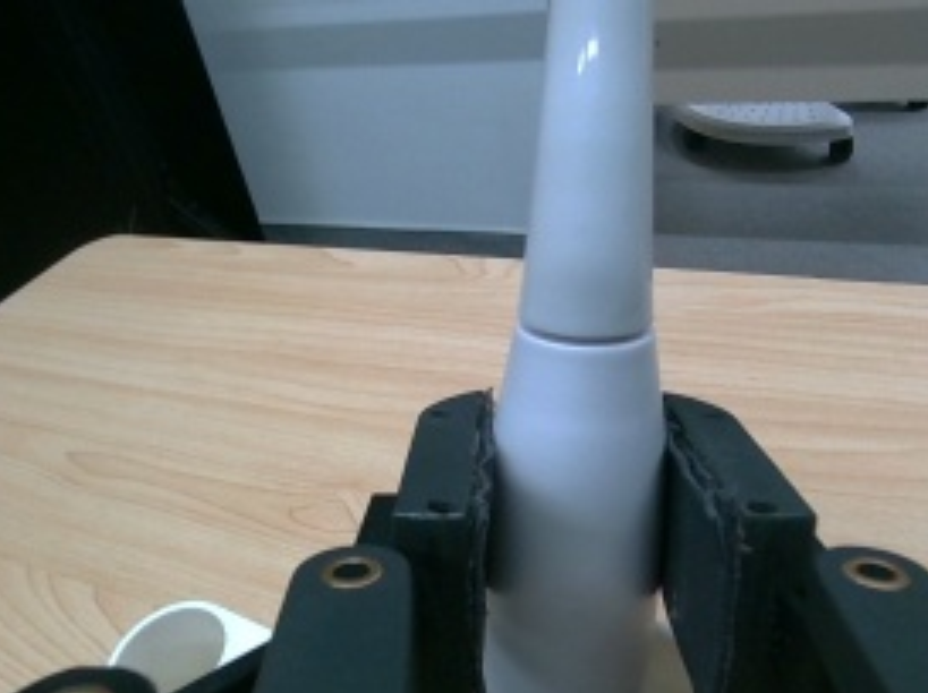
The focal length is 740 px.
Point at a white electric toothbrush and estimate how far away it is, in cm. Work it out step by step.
Position in the image: (576, 416)
Opposite edges: (501, 404), (661, 412)
Apparent span = sqrt((661 - 501)**2 + (412 - 404)**2) = 160 px
Actual span ~ 1.9 cm
Distance from the camera = focal length * actual span / apparent span = 740 * 1.9 / 160 = 8.8 cm
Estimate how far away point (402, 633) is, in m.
0.061
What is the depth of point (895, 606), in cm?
6.4
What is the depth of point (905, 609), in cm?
6.4
